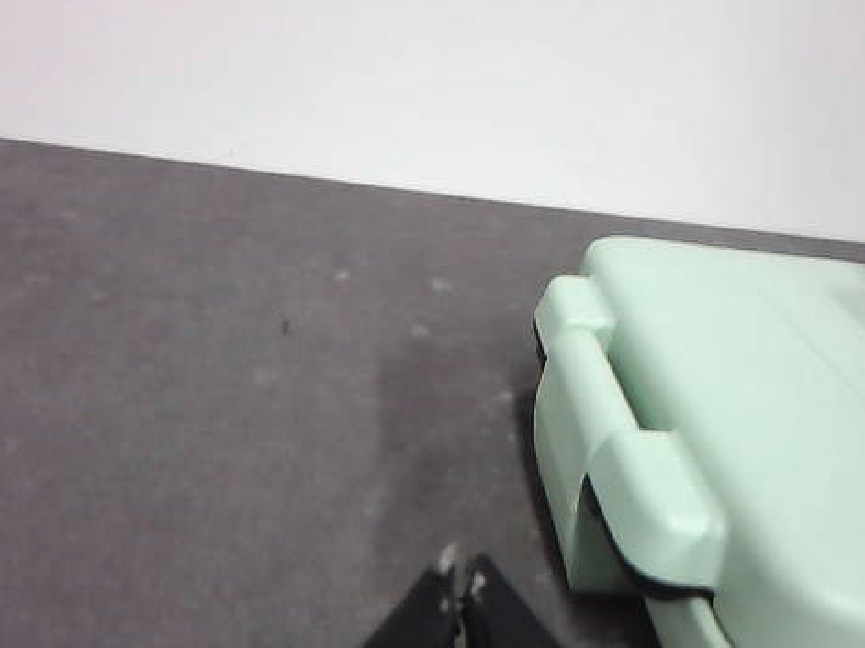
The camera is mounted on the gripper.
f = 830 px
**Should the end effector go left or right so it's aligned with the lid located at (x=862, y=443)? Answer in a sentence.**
Aligning the TCP with the lid located at (x=862, y=443) requires a shift to the right.

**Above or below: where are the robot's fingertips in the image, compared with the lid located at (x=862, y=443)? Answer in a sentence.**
The robot's fingertips appear below the lid located at (x=862, y=443) in the image.

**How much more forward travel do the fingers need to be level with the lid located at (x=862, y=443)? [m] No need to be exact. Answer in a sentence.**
For the fingertips to be even with the lid located at (x=862, y=443), the arm must advance 0.13 m.

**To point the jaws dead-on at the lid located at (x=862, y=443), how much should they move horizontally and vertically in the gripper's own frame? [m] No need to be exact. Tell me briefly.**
You'd move 0.12 m right and 0.04 m down.

